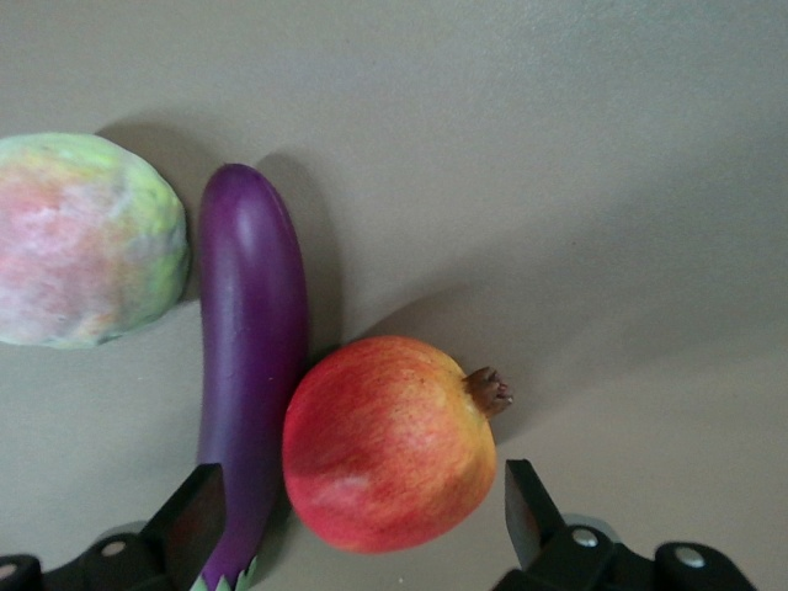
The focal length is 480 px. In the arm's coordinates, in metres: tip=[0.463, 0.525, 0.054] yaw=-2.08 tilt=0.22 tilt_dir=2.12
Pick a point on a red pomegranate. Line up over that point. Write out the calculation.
Red pomegranate: at (387, 442)
Where the gripper would land: (365, 470)
Error right in the image ~ 0.010 m
Error up in the image ~ 0.021 m
Image right, in the arm's axes = (cos(yaw), sin(yaw)) = (cos(-2.08), sin(-2.08)) = (-0.487, -0.873)
Image up, in the arm's axes = (-sin(yaw), cos(yaw)) = (0.873, -0.487)
Move = error right * image right + error up * image up = 0.010 * (-0.487, -0.873) + 0.021 * (0.873, -0.487) = (0.013, -0.019) m
Target = tip + move = (0.463, 0.525) + (0.013, -0.019) = (0.476, 0.506) m
Length of the move = sqrt(0.013**2 + (-0.019)**2) = 0.023 m
Lined up before moving (within 0.02 m)? 0.023 >= 0.02, so no
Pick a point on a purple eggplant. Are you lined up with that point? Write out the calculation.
Purple eggplant: at (253, 345)
Where the gripper would land: (365, 470)
Error right in the image ~ -0.038 m
Error up in the image ~ 0.042 m
Image right, in the arm's axes = (cos(yaw), sin(yaw)) = (cos(-2.08), sin(-2.08)) = (-0.487, -0.873)
Image up, in the arm's axes = (-sin(yaw), cos(yaw)) = (0.873, -0.487)
Move = error right * image right + error up * image up = -0.038 * (-0.487, -0.873) + 0.042 * (0.873, -0.487) = (0.055, 0.013) m
Target = tip + move = (0.463, 0.525) + (0.055, 0.013) = (0.518, 0.538) m
Length of the move = sqrt(0.055**2 + 0.013**2) = 0.057 m
Lined up (within 0.02 m)? 0.057 >= 0.02, so no
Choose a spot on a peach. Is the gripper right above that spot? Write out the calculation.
Peach: at (88, 240)
Where the gripper would land: (365, 470)
Error right in the image ~ -0.078 m
Error up in the image ~ 0.081 m
Image right, in the arm's axes = (cos(yaw), sin(yaw)) = (cos(-2.08), sin(-2.08)) = (-0.487, -0.873)
Image up, in the arm's axes = (-sin(yaw), cos(yaw)) = (0.873, -0.487)
Move = error right * image right + error up * image up = -0.078 * (-0.487, -0.873) + 0.081 * (0.873, -0.487) = (0.109, 0.029) m
Target = tip + move = (0.463, 0.525) + (0.109, 0.029) = (0.572, 0.554) m
Length of the move = sqrt(0.109**2 + 0.029**2) = 0.113 m
Lined up (within 0.02 m)? 0.113 >= 0.02, so no
